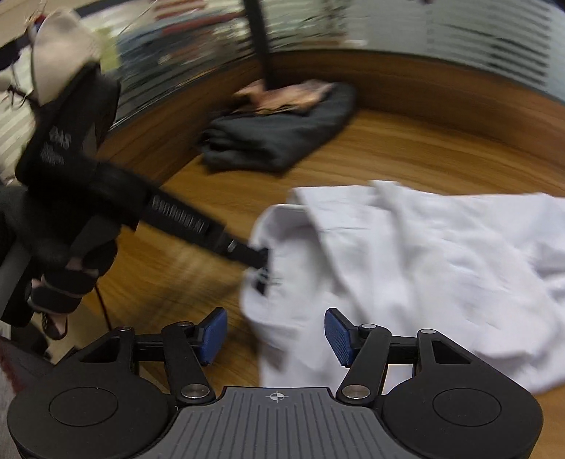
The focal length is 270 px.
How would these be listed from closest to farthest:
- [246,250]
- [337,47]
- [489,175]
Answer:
[246,250] < [489,175] < [337,47]

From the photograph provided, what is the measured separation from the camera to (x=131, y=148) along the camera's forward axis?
0.34 m

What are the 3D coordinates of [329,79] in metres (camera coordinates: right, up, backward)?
(0.093, 0.293, -0.470)

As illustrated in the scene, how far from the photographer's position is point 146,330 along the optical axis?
0.23 m

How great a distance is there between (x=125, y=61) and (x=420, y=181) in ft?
1.47

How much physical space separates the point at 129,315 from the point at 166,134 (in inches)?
10.73

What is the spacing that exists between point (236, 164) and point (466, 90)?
0.42 meters

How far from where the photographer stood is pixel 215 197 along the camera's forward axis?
0.36 metres

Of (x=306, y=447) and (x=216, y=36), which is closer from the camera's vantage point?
(x=306, y=447)

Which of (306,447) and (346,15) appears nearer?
(306,447)

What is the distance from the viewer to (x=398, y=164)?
360 mm

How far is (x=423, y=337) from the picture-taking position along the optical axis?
7.7cm

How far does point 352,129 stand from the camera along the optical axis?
0.44m

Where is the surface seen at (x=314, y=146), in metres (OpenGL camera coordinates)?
(0.048, 0.127, -0.404)

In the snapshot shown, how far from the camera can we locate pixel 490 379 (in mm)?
48

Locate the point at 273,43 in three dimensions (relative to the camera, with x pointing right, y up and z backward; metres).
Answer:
(-0.015, 0.385, -0.469)

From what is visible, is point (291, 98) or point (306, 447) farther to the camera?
point (291, 98)

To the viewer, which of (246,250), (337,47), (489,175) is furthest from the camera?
(337,47)

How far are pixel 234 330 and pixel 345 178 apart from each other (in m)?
0.24

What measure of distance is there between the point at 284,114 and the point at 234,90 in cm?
13.2

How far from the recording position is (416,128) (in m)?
0.42

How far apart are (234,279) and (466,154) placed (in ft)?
1.30

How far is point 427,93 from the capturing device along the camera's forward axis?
1.300ft
